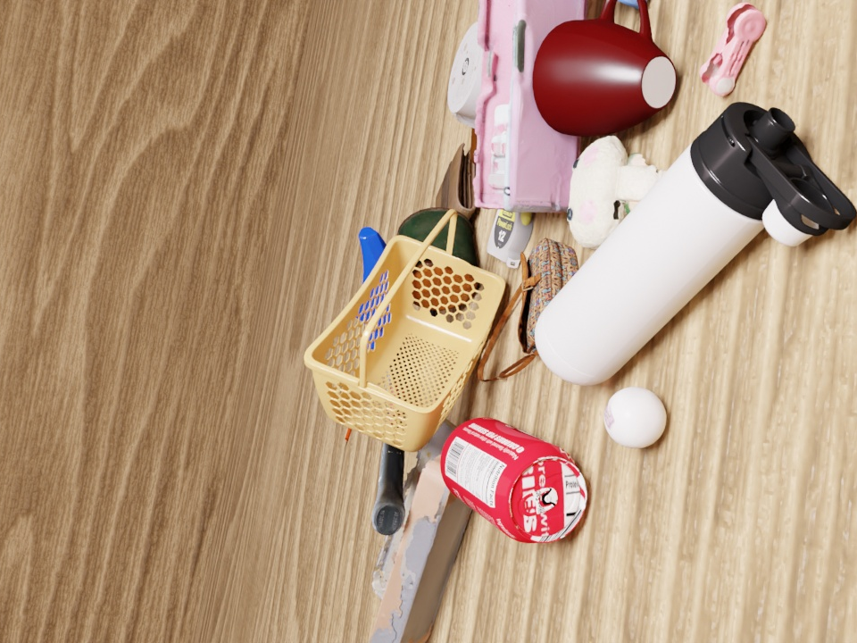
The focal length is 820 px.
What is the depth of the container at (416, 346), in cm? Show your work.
Edges: (462, 217), (321, 404)
Actual span ≈ 21.4 cm
Span in the image = √((462 − 321)² + (404 − 217)²) = 234 px
Depth = focal length × actual span ÷ span in the image = 820 × 21.4 ÷ 234 = 75.0 cm
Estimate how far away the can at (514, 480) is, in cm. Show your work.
Edges: (451, 431), (577, 525)
Actual span ≈ 12.3 cm
Span in the image = √((577 − 451)² + (525 − 431)²) = 157 px
Depth = focal length × actual span ÷ span in the image = 820 × 12.3 ÷ 157 = 64.2 cm
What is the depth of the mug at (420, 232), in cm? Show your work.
Edges: (398, 227), (479, 260)
Actual span ≈ 9.5 cm
Span in the image = √((479 − 398)² + (260 − 227)²) = 87 px
Depth = focal length × actual span ÷ span in the image = 820 × 9.5 ÷ 87 = 89.5 cm
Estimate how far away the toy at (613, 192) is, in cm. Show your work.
Edges: (642, 155), (573, 236)
Actual span ≈ 8.1 cm
Span in the image = √((642 − 573)² + (236 − 155)²) = 106 px
Depth = focal length × actual span ÷ span in the image = 820 × 8.1 ÷ 106 = 62.7 cm
